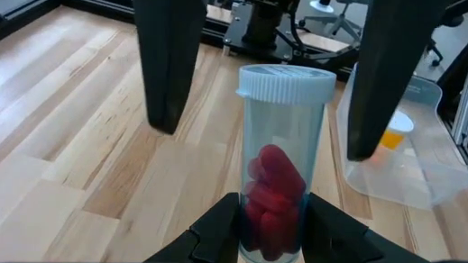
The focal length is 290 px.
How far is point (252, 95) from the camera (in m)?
0.083
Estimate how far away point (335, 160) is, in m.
0.400
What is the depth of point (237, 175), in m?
0.346
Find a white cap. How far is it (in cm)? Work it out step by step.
Pixel: (286, 85)
Edge pixels: (239, 79), (333, 89)
Apparent span = sqrt((333 - 239)^2 + (89 - 79)^2) = 95 px
Real span ≈ 2.7 cm
Depth = focal length * real span / apparent span = 290 * 2.7 / 95 = 8.2 cm
